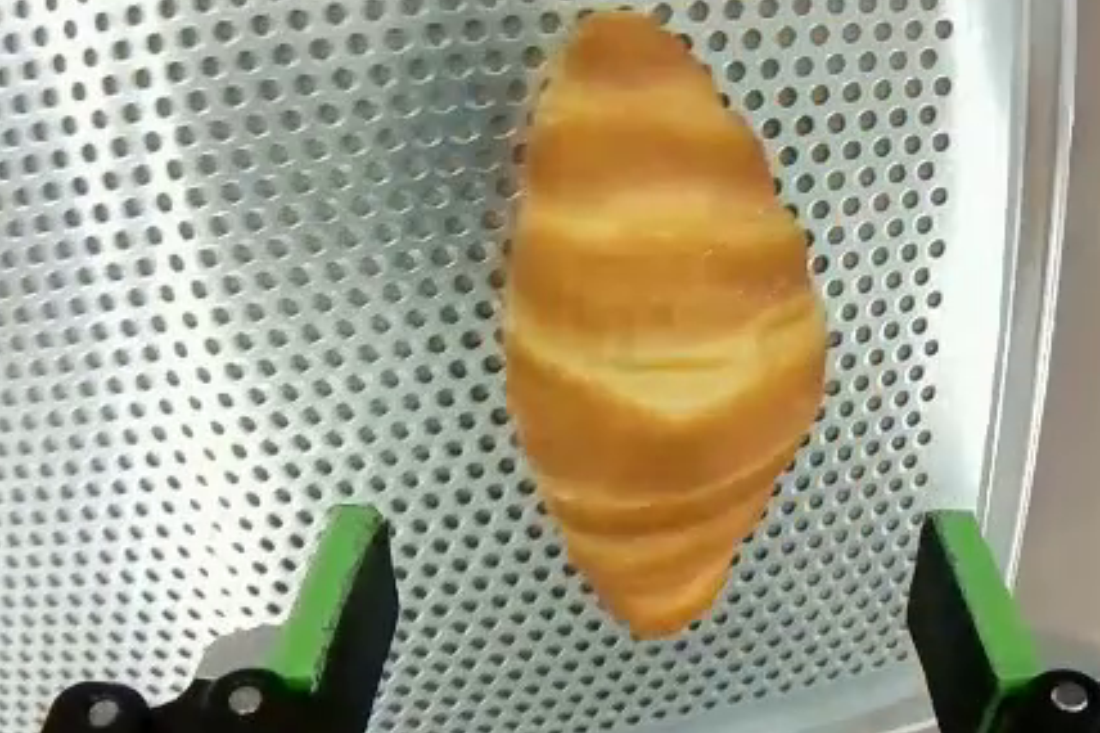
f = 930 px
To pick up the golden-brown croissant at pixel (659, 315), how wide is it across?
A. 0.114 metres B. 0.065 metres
B
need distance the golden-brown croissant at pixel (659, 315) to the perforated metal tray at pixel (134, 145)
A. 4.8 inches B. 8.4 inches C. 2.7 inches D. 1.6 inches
A
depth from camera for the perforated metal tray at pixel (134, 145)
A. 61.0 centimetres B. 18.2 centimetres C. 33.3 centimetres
B
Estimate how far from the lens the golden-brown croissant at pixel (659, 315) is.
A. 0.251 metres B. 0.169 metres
B
